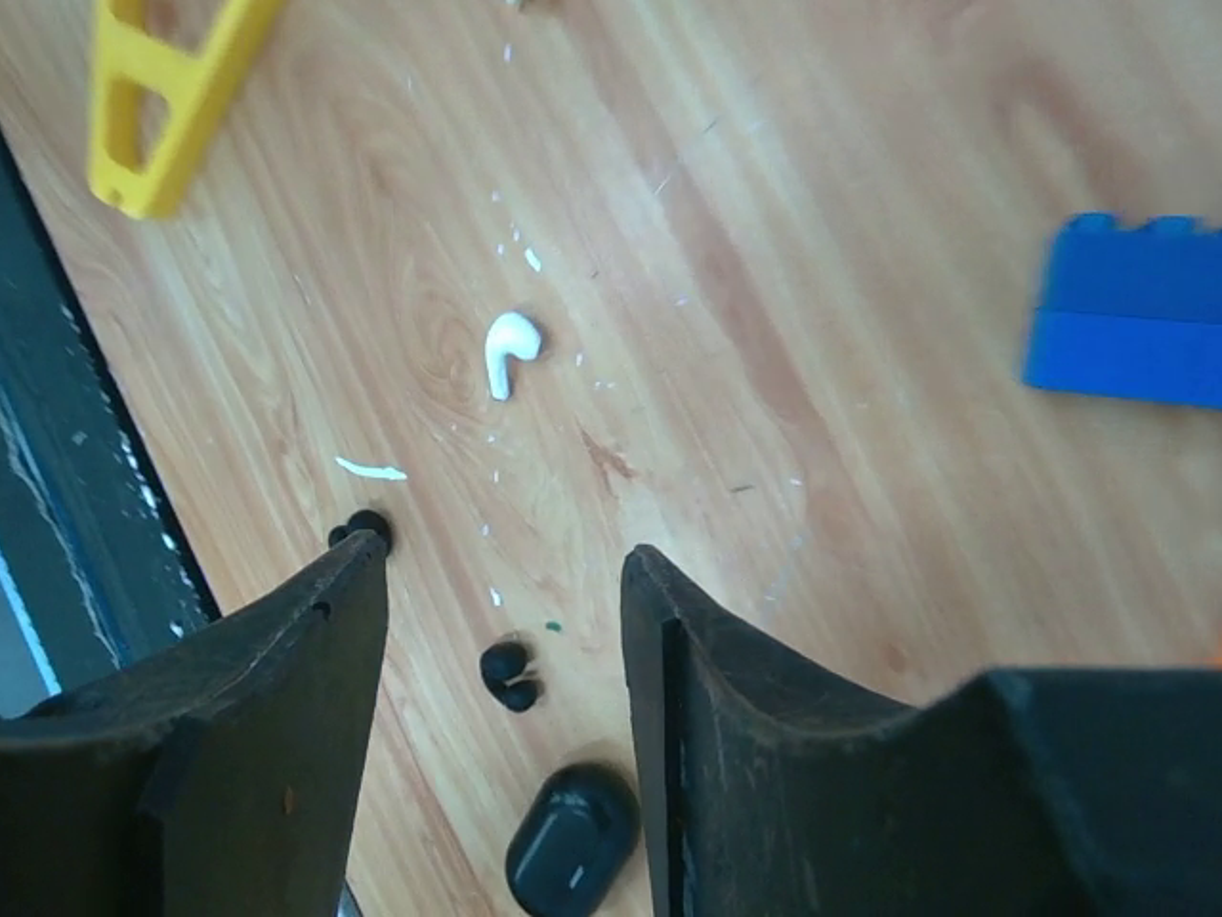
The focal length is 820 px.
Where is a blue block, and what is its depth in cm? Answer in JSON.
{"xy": [1192, 342], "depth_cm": 18.7}
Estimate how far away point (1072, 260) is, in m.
0.195
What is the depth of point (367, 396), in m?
0.323
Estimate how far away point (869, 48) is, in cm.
23.4
